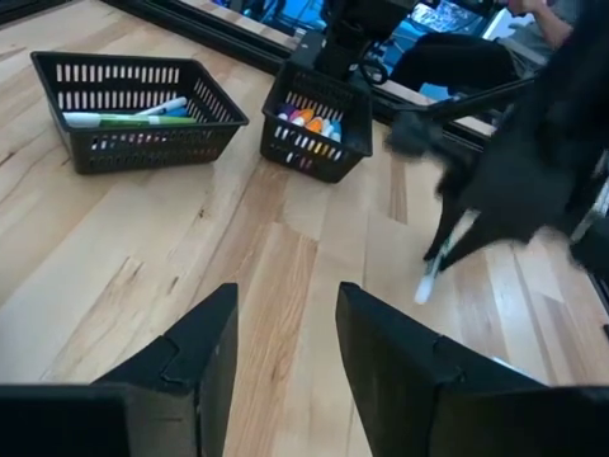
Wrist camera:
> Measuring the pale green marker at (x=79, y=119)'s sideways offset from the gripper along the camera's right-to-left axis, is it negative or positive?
positive
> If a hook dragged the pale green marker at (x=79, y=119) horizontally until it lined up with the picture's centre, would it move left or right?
right
